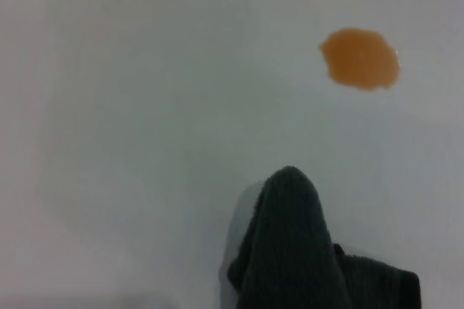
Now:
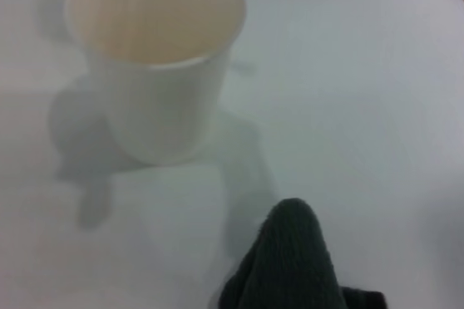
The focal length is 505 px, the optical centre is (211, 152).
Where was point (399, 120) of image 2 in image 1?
out of view
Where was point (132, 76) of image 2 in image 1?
out of view
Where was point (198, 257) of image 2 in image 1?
out of view
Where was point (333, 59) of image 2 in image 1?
out of view
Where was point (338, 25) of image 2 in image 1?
out of view
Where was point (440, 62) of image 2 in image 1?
out of view
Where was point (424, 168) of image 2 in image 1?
out of view
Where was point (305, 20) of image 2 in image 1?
out of view
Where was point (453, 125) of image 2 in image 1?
out of view
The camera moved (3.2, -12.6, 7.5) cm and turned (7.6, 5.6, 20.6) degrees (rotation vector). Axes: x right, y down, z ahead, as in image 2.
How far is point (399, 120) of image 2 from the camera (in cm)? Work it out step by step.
In image 1: out of view, so can't triangulate
Depth ≈ 28.0 cm
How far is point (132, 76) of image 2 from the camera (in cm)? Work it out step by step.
In image 1: out of view, so can't triangulate
Depth ≈ 18.6 cm
